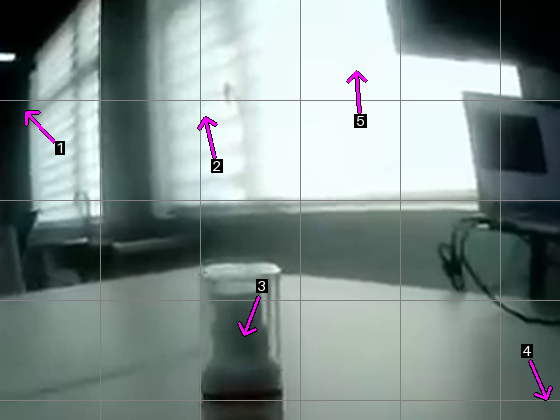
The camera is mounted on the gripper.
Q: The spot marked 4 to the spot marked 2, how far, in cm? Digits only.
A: 176.5
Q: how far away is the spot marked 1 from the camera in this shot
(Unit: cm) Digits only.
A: 336.3
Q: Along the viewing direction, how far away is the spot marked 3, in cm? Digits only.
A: 13.4
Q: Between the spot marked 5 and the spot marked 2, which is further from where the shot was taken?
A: spot marked 2
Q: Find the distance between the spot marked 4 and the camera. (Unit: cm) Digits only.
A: 27.9
